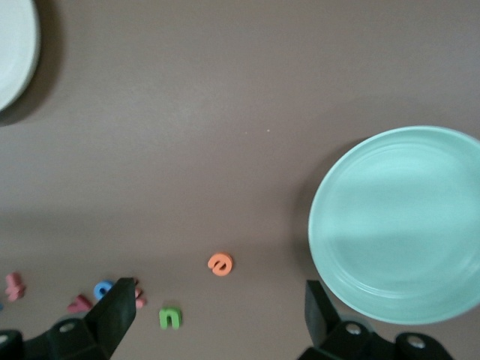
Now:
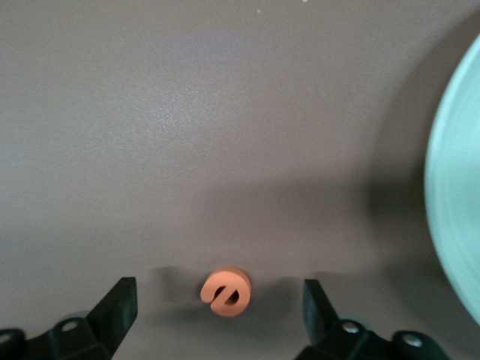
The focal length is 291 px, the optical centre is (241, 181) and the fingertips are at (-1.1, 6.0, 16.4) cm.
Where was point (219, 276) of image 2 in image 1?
[217, 256]
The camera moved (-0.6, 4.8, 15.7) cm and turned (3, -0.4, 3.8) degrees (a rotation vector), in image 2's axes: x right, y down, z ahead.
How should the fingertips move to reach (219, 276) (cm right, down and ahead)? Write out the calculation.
Same point in image 1: (217, 256)
Lens distortion: small
Corrected for the turn = (217, 256) rotated by (-3, 0.4, -3.8) degrees = (224, 274)
Parallax in x = 224 - 219 = 5 px, too small to triangulate
Estimated depth ≈ 15.9 cm
Right of the camera = (x - centre x) × depth / focal length = (219 - 241) × 15.9 / 291 = -1.2 cm
Down from the camera = (y - centre y) × depth / focal length = (276 - 181) × 15.9 / 291 = 5.2 cm
Offset = (right, down, depth) - fingertips = (-1.2, 5.2, 15.9) - (-1.1, 6.0, 16.4) = (-0.1, -0.8, -0.5) cm
Between the fingers? yes
